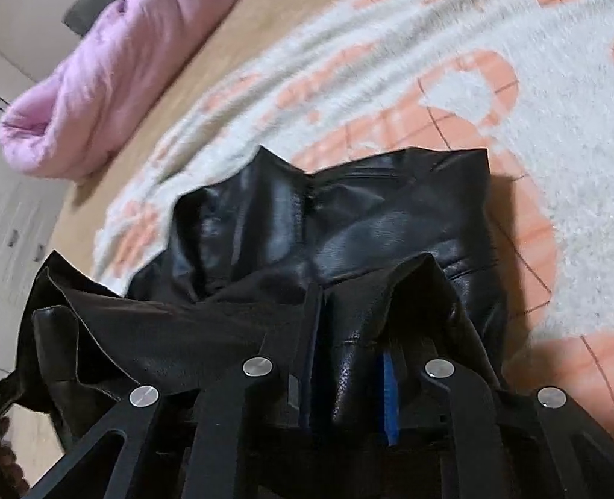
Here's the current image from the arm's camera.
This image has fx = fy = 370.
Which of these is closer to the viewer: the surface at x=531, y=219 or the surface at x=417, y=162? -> The surface at x=531, y=219
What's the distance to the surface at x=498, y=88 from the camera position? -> 0.226 meters
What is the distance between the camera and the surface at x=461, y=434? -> 0.059 meters
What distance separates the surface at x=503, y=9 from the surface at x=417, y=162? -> 0.191 meters
